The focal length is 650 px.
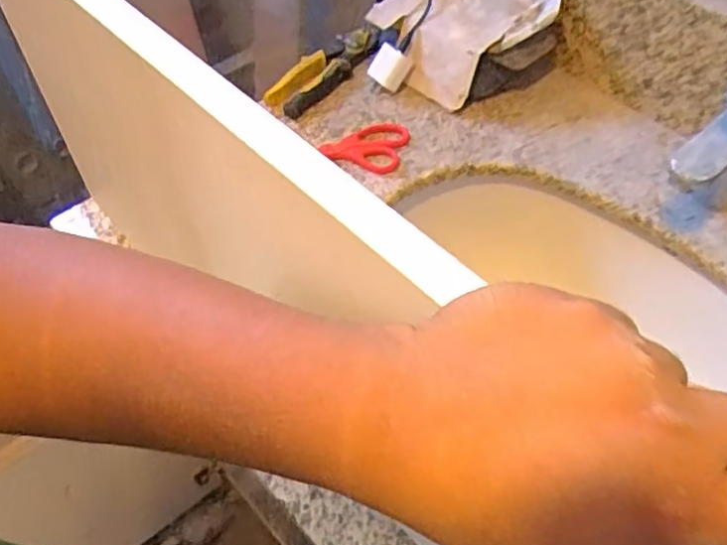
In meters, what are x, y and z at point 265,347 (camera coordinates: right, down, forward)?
(-0.034, 0.026, 0.230)

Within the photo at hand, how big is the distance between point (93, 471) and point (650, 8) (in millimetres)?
1107

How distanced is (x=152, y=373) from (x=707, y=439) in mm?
184

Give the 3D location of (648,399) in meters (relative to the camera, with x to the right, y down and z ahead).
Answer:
(0.083, 0.037, 0.191)

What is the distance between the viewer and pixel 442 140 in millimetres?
751

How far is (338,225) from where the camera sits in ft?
0.898

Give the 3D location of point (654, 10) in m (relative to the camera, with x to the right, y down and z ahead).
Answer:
(0.305, -0.275, 0.675)

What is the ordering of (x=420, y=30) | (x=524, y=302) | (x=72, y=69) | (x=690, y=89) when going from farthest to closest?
(x=420, y=30) > (x=690, y=89) > (x=72, y=69) > (x=524, y=302)

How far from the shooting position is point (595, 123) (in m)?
0.768

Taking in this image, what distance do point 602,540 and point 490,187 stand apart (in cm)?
57.5

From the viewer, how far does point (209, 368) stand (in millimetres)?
229

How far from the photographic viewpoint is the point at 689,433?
187mm

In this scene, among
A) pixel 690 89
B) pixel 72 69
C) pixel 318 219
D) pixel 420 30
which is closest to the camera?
pixel 318 219

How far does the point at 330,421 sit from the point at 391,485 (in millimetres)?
27

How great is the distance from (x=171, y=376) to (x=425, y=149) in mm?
558

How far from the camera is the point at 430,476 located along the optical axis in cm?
19.9

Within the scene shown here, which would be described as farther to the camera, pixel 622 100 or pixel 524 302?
pixel 622 100

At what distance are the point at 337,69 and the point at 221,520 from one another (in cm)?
99.1

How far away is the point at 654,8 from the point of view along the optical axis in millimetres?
674

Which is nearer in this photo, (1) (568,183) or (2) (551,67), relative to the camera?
(1) (568,183)

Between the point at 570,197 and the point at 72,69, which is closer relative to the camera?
the point at 72,69

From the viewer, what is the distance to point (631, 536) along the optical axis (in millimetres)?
187

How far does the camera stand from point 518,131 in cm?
76.4
